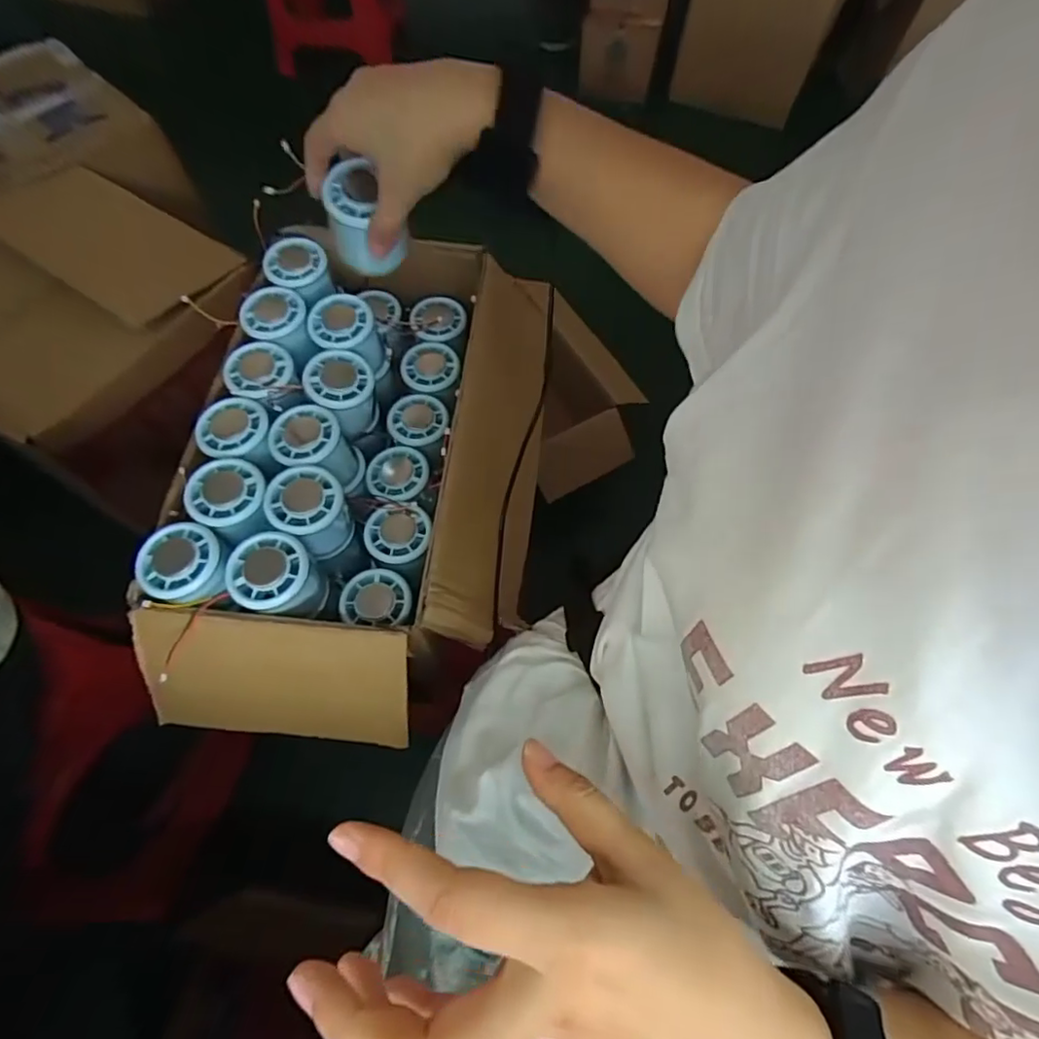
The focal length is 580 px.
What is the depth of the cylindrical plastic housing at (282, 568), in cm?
44.1
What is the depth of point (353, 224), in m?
0.401
